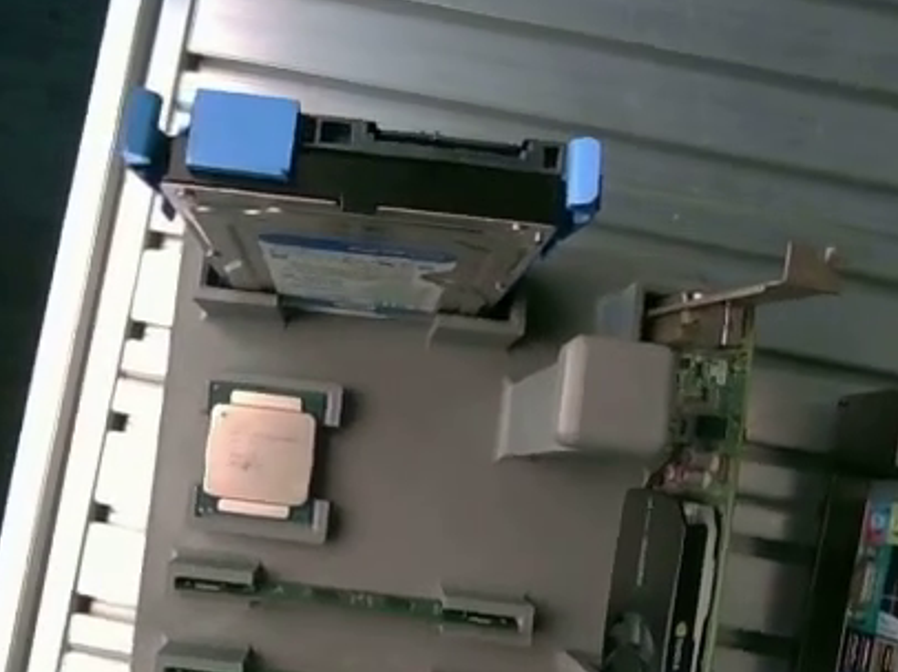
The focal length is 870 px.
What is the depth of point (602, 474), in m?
0.362
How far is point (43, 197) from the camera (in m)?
1.258
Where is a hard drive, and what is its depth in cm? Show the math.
Position in the image: (332, 215)
Edge pixels: (151, 185), (564, 238)
Apparent span = sqrt((564 - 151)^2 + (238 - 185)^2) = 416 px
Physical span: about 10.8 cm
Depth = focal length * physical span / apparent span = 870 * 10.8 / 416 = 22.6 cm
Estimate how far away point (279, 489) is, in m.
0.351
